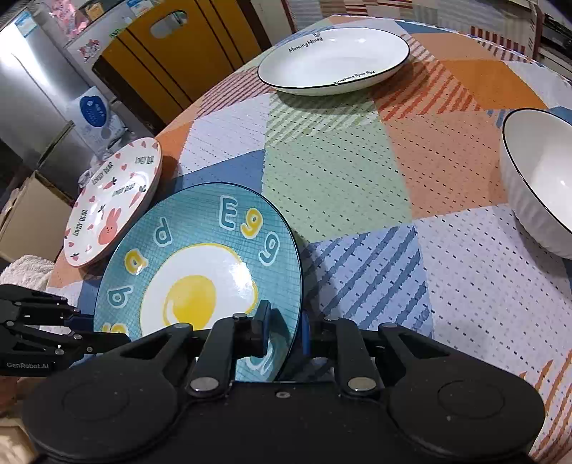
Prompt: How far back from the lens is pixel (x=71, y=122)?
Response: Close to 106.8 cm.

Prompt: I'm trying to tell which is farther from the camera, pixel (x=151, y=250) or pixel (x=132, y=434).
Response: That would be pixel (x=151, y=250).

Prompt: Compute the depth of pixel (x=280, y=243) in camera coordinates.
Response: Its depth is about 18.3 cm.

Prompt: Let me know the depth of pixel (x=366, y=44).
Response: 29.5 cm.

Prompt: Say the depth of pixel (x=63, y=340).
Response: Its depth is about 13.6 cm.

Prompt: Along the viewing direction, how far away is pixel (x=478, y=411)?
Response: The depth is 3.8 cm.

